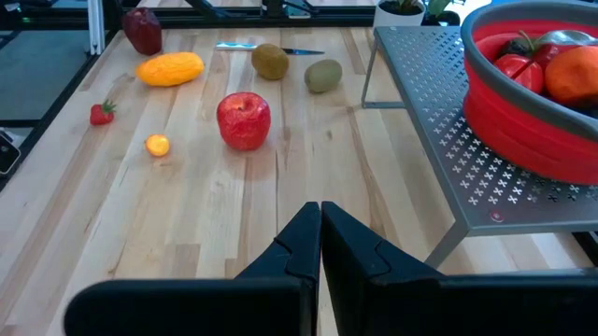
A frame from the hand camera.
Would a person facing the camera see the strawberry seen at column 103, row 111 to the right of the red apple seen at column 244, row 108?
Yes.
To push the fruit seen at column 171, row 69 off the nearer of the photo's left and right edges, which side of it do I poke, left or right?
Right.
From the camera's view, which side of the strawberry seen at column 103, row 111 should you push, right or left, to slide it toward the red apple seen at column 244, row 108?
Left.
